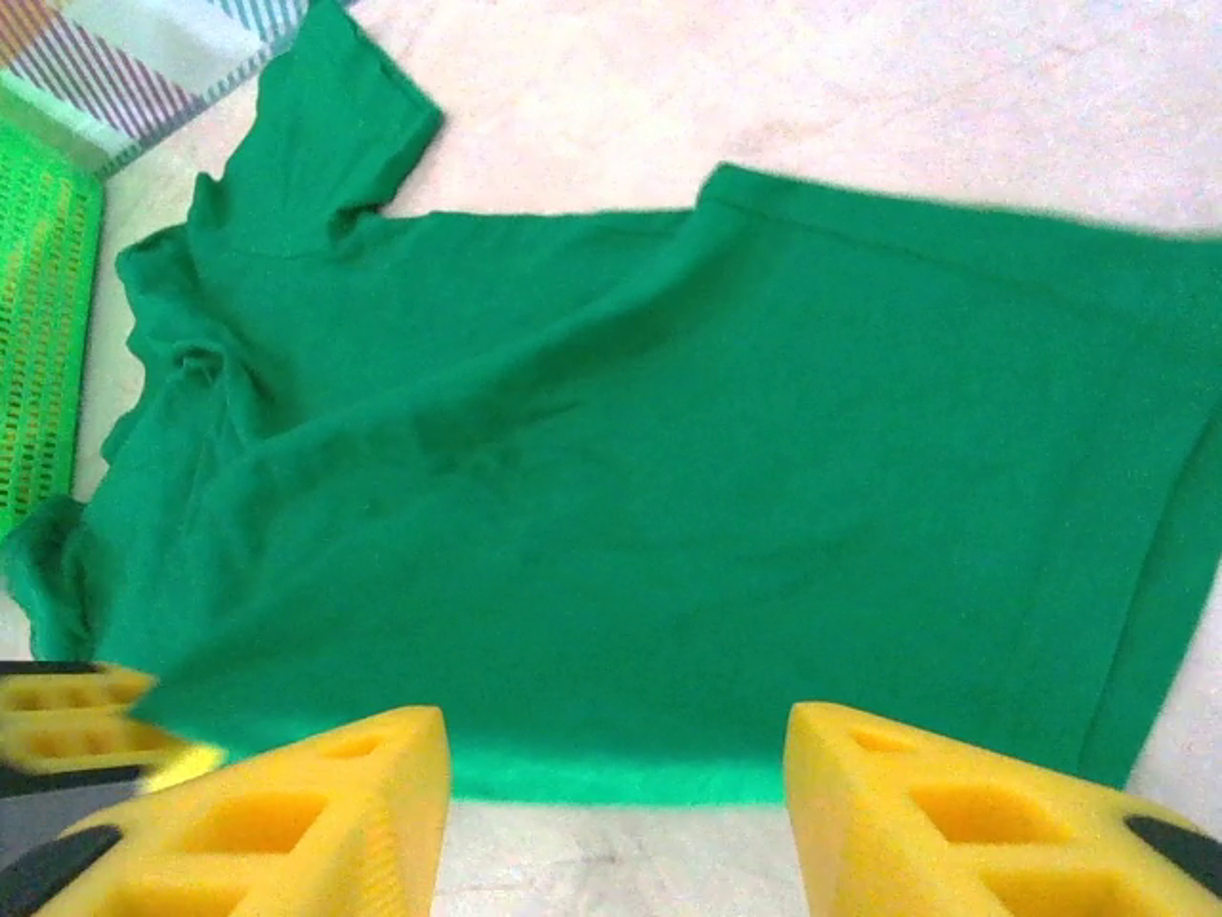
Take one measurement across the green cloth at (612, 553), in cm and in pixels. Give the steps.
True size ≈ 21.6 cm
Edges: (546, 798), (715, 173)
Size in pixels = √((715 - 546)² + (798 - 173)²) = 647 px
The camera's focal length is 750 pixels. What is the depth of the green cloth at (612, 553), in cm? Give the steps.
Depth = focal length · true size / size in pixels = 750 · 21.6 / 647 = 25.0 cm
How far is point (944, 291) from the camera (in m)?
0.214
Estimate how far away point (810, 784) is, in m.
0.083
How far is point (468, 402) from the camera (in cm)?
28.3
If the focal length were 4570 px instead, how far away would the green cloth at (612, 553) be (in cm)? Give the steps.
Depth = focal length · true size / size in pixels = 4570 · 21.6 / 647 = 152.6 cm
